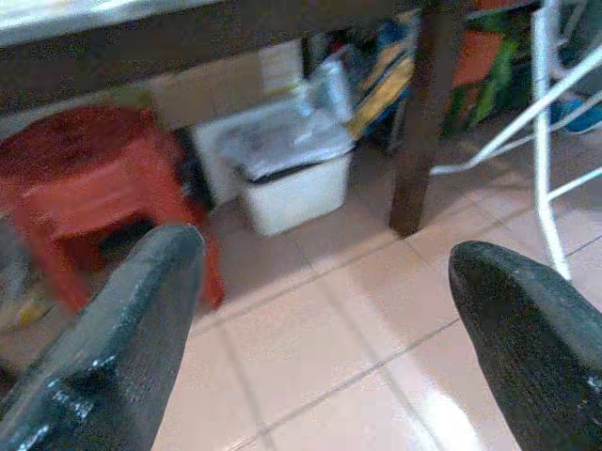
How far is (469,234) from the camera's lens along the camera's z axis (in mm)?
1125

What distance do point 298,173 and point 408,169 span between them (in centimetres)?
28.9

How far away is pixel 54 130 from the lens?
811mm

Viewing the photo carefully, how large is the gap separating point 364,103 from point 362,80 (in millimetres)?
79

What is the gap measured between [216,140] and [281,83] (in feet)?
0.921

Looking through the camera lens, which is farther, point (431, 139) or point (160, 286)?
point (431, 139)

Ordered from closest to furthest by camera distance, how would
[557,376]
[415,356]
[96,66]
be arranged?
[557,376]
[96,66]
[415,356]

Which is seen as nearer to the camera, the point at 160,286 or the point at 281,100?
the point at 160,286

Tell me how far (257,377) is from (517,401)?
86.3 cm

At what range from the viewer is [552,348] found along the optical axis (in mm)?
63

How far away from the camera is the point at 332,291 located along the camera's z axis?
1010 mm

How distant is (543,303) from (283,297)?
960 mm

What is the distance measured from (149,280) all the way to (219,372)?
0.886 metres

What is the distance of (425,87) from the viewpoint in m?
0.825

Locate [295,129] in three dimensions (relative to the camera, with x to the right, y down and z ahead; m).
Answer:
(-0.022, -0.276, 1.082)

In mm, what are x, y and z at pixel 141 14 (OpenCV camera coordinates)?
(-192, -252, 449)

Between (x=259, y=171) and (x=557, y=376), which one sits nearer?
(x=557, y=376)

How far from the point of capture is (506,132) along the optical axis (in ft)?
3.231

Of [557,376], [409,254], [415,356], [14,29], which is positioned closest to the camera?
[557,376]

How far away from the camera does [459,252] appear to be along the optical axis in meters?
0.099

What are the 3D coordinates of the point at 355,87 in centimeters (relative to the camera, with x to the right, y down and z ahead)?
(15.9, -42.9, 117.7)

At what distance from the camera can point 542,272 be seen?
7.6cm

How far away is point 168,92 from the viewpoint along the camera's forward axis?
1.007 metres
